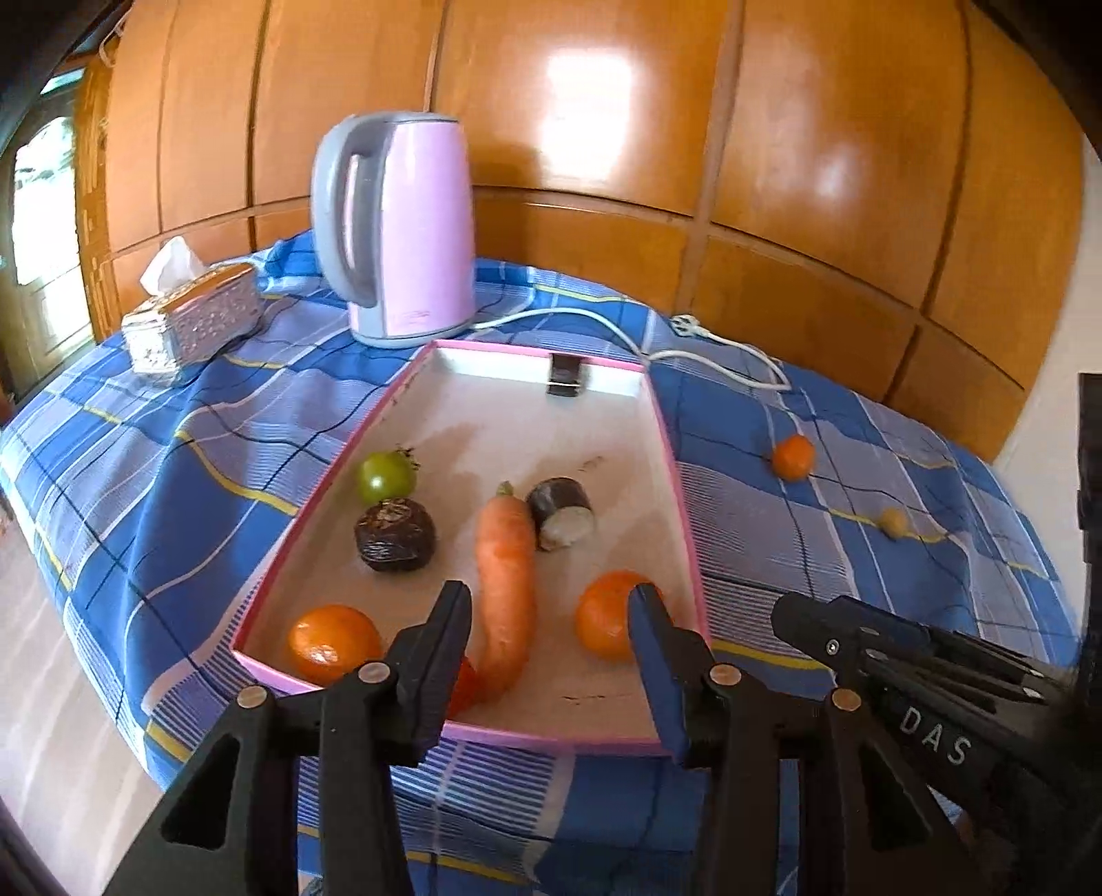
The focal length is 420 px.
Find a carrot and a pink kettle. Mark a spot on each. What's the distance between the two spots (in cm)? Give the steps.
Carrot: at (507, 530), depth ≈ 18.9 cm
Pink kettle: at (392, 219), depth ≈ 30.8 cm
Offset in the image plane ≈ 28.2 cm
Depth offset = 30.8 − 18.9 = 11.9 cm
Straight-line distance = √(offset in the image plane² + depth offset²) = √(28.2² + 11.9²) = 30.6 cm
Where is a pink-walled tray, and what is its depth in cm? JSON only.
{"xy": [476, 415], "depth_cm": 30.7}
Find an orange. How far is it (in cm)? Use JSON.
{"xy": [335, 639], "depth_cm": 13.4}
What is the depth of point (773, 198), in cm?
39.6
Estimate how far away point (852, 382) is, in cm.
51.8
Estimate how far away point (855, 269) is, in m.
0.42
